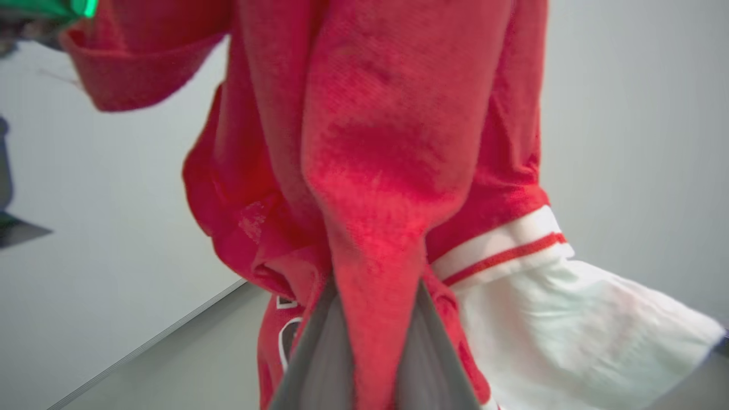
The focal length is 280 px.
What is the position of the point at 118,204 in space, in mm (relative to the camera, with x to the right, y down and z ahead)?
(-395, 2, 439)

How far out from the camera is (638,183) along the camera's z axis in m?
0.46

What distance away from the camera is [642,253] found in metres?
0.50

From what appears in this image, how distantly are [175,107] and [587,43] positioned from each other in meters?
0.67

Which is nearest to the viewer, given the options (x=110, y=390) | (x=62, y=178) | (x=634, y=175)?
(x=62, y=178)

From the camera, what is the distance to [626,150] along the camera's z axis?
452mm

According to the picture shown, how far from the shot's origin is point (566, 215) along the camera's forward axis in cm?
56.1

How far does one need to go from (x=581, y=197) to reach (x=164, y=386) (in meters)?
0.88

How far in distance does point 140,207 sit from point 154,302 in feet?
0.64

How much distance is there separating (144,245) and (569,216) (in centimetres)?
80.6

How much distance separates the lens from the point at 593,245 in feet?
1.80

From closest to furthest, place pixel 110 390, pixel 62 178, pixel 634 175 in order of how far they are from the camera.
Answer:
pixel 62 178, pixel 634 175, pixel 110 390

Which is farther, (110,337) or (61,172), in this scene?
(110,337)

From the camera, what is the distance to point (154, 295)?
52.3 centimetres

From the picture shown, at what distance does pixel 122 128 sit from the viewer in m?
0.42

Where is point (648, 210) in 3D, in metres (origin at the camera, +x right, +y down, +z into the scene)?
(0.494, 0.012, 0.466)

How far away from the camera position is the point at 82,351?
1.499 ft

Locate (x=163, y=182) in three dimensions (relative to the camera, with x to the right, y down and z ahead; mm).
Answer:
(-343, -36, 474)

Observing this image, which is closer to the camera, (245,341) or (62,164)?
(62,164)

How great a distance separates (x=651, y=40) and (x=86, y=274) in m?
0.93

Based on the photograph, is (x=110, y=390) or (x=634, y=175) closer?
(x=634, y=175)

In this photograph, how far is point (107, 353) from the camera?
487 millimetres

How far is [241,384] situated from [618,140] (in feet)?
2.63
